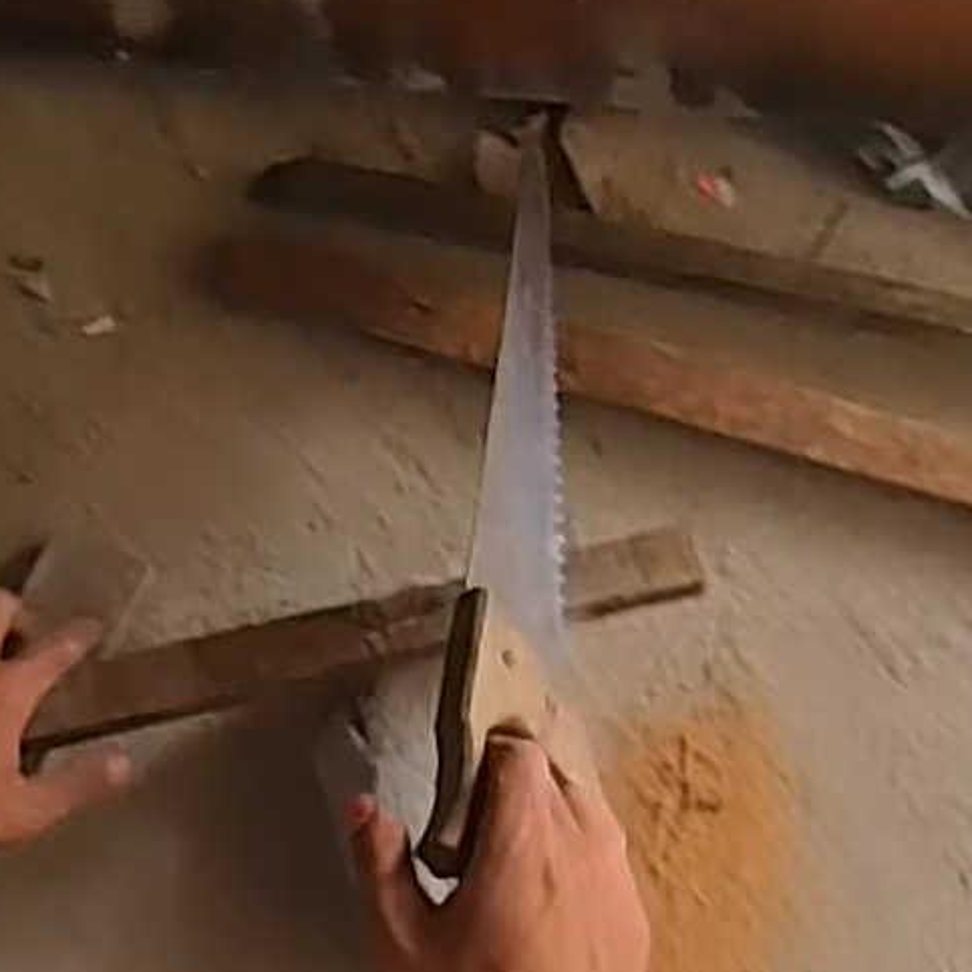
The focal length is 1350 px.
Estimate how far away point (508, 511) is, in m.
0.568
